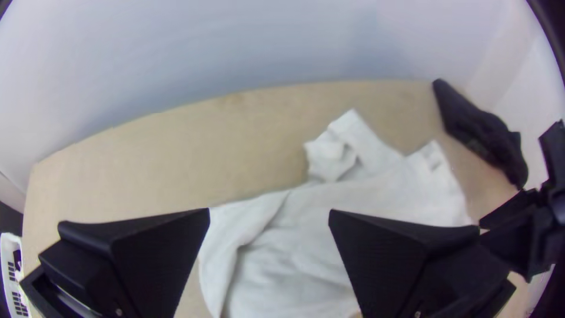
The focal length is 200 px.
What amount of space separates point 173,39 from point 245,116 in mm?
162

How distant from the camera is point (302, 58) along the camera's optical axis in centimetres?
31.1

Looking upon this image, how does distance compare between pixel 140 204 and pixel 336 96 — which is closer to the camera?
pixel 140 204

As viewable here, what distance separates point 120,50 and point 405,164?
1.383 ft

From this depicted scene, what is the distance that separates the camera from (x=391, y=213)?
18.6cm

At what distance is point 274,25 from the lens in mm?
250

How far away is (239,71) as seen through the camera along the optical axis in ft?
1.01

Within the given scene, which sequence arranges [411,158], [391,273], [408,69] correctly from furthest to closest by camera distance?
[408,69]
[411,158]
[391,273]

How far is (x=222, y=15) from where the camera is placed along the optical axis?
220mm

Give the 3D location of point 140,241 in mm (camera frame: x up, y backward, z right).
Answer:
(-24, -51, -39)

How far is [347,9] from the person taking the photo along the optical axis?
236 millimetres

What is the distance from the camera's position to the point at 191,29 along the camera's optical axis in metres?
0.23

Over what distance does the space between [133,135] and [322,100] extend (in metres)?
0.30

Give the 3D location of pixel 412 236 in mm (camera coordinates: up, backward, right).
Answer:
(-22, -48, 44)

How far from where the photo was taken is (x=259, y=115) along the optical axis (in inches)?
10.81

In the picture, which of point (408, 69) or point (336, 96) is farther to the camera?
point (408, 69)

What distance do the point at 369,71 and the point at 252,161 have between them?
1.064 feet

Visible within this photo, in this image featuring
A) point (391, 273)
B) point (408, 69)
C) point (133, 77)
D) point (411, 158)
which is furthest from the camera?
point (408, 69)

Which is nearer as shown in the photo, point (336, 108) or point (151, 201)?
point (151, 201)

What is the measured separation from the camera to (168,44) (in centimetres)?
23.4

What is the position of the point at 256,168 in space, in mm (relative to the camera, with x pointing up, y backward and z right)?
(-7, -235, -14)

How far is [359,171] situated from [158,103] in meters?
0.34

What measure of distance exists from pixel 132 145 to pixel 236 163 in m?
0.17
